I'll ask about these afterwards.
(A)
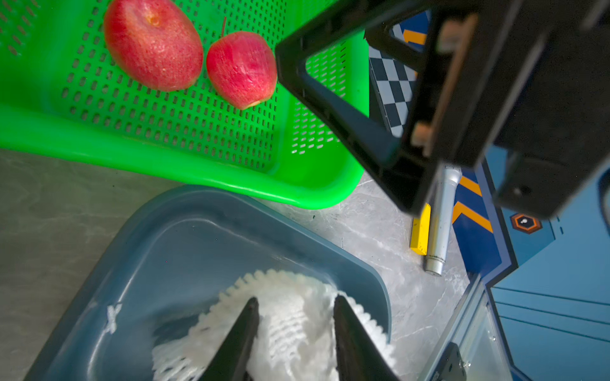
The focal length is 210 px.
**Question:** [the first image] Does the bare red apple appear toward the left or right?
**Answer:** left

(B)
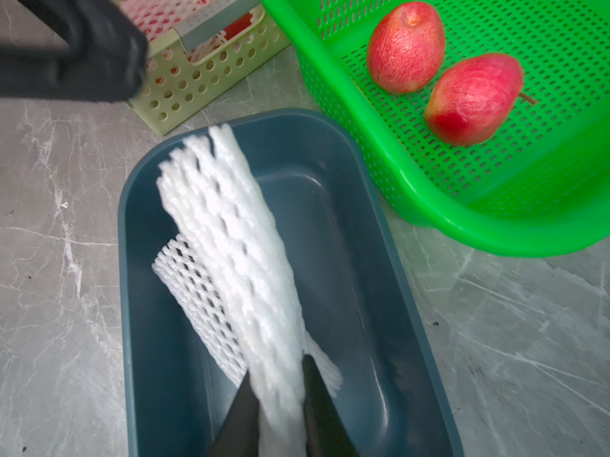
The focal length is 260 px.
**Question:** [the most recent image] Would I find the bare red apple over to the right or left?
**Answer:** right

